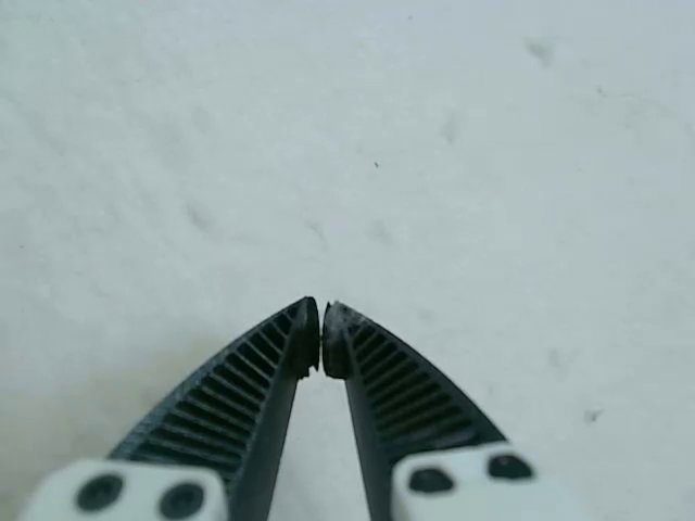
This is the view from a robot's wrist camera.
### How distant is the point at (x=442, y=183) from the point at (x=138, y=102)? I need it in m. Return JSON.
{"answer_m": 0.125}

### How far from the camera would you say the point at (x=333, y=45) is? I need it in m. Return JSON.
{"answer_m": 0.215}

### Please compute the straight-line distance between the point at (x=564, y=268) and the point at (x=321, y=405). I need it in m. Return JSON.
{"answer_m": 0.113}

